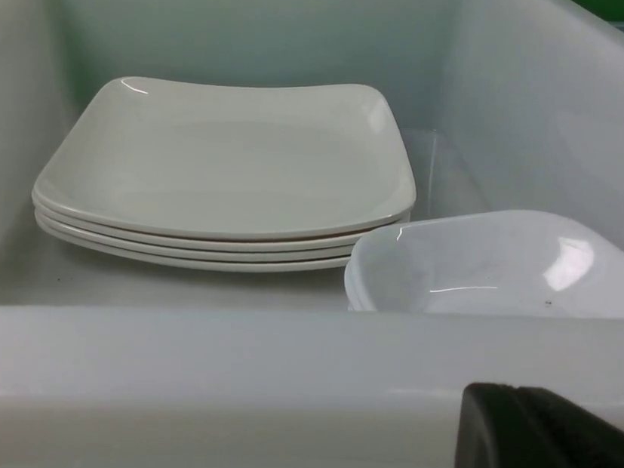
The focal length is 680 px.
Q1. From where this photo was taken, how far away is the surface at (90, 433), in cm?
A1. about 14 centimetres

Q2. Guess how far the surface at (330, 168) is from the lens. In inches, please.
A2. about 19 inches

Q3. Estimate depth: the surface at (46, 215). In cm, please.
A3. about 40 centimetres

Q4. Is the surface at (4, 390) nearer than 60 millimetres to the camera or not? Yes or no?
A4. no

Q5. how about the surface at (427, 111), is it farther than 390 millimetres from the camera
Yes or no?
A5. yes

